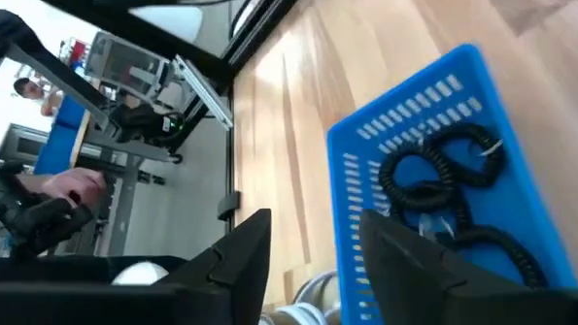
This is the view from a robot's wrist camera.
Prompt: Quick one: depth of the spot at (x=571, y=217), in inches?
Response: Approximately 6.4 in.

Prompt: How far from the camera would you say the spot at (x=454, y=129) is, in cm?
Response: Its depth is about 21.4 cm.

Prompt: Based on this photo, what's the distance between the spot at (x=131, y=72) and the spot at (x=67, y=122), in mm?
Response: Just about 921 mm.

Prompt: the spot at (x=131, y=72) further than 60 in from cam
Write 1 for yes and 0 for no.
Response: 1

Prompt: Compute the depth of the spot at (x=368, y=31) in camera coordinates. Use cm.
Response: It's roughly 32.7 cm from the lens.

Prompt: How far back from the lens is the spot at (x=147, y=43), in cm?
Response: It's roughly 50.8 cm from the lens.

